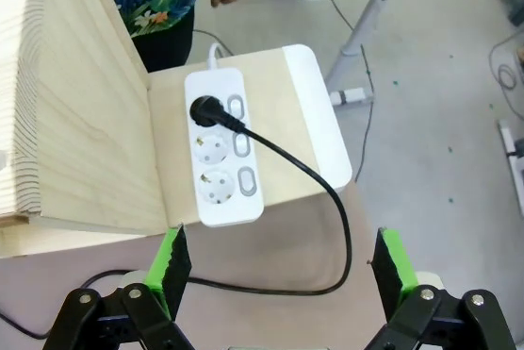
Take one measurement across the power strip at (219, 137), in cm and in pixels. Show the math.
Physical size ≈ 17.7 cm
Opposite edges: (208, 68), (233, 224)
Size in the image = √((233 - 208)² + (224 - 68)²) = 158 px
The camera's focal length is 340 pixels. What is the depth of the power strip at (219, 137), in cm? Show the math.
Depth = focal length × physical size / size in the image = 340 × 17.7 / 158 = 38.1 cm
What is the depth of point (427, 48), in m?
1.632
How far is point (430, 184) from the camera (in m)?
1.400
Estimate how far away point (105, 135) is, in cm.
21.7
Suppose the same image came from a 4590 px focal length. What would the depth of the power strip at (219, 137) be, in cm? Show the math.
Depth = focal length × physical size / size in the image = 4590 × 17.7 / 158 = 514.2 cm
